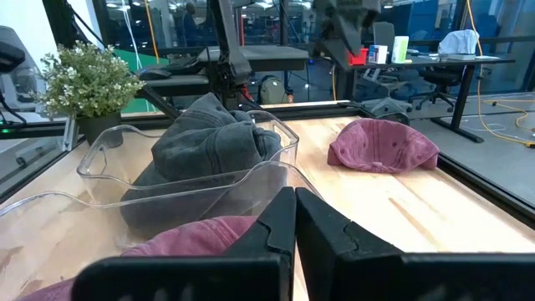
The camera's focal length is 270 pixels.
**Suppose the maroon hat located at <378, 145> gets nudged to the left in the picture; would it end up more centred?**
yes

**Which half of the picture (left or right) would you mask so that the maroon hat located at <378, 145> disappears?**
right

